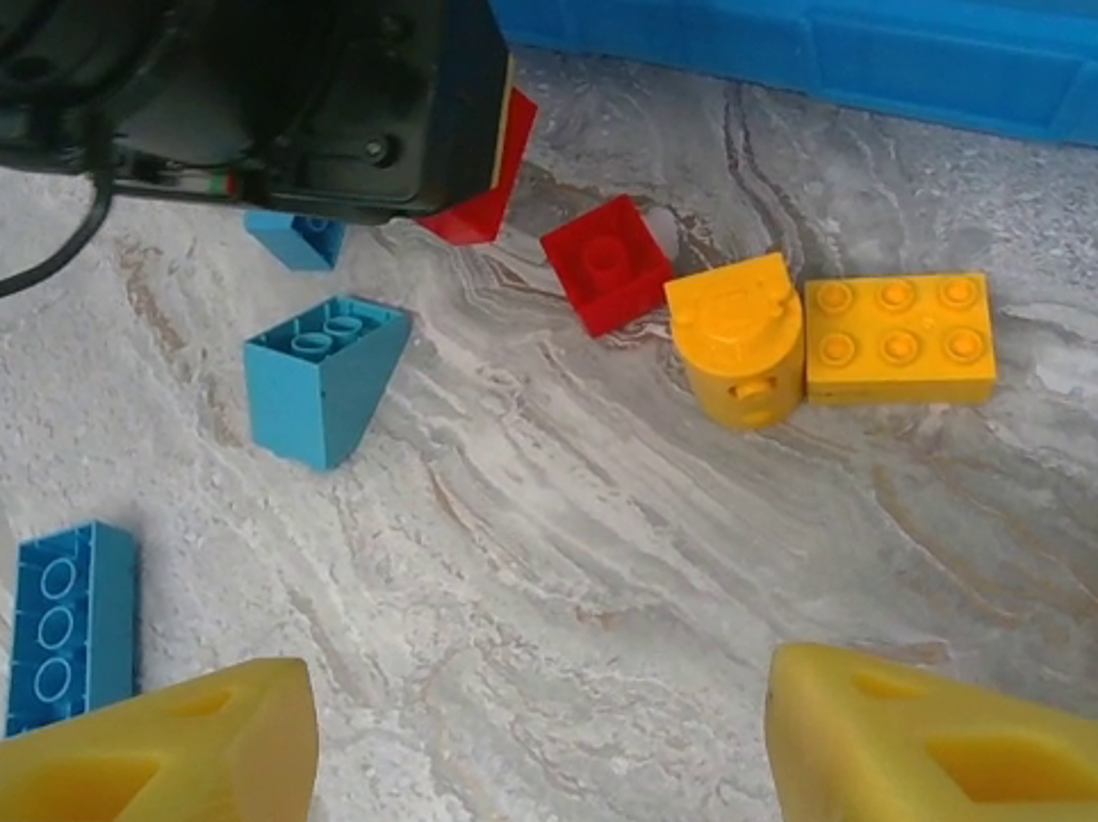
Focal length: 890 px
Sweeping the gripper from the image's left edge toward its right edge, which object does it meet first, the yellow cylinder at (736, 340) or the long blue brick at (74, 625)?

The long blue brick

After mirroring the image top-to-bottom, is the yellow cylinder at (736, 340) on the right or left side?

Right

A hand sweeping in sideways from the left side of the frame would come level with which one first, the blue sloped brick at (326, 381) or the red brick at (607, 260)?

The blue sloped brick

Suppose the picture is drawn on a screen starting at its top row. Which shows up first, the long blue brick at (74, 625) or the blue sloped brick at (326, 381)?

The blue sloped brick

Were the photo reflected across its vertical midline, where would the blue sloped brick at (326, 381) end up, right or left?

Right

